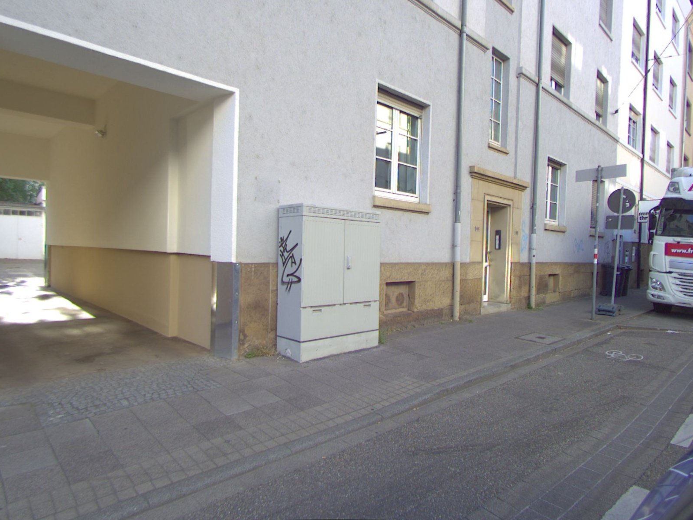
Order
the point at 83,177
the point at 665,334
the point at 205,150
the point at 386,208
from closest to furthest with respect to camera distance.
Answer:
the point at 205,150
the point at 386,208
the point at 665,334
the point at 83,177

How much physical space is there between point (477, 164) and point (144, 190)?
6208 mm

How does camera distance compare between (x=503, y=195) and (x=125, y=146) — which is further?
(x=503, y=195)

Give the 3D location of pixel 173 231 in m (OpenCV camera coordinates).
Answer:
(-2.51, -0.39, 6.17)

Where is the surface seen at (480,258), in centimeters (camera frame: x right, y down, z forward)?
(282, -4, 912)

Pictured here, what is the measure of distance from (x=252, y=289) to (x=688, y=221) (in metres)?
11.0

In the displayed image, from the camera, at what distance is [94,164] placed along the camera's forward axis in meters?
8.87

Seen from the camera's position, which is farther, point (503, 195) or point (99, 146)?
point (503, 195)

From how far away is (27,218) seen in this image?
2403 cm

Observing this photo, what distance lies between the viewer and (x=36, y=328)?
21.0ft

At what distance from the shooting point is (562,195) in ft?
41.3

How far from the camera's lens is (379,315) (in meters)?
6.06

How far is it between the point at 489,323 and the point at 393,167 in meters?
3.31

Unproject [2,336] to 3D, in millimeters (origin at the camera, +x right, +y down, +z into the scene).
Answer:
(-4759, 1018, 5864)

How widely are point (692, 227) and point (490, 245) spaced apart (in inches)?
196

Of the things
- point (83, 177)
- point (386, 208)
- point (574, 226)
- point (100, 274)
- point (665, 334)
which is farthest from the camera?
point (574, 226)

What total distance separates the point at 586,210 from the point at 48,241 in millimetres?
16253

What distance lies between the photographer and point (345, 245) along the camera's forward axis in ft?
18.3

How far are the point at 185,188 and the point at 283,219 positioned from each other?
1.68 m

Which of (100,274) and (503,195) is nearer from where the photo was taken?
(100,274)

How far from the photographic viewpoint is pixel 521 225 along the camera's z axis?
1041 cm

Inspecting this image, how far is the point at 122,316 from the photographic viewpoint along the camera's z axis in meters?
7.59

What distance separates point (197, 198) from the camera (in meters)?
5.74
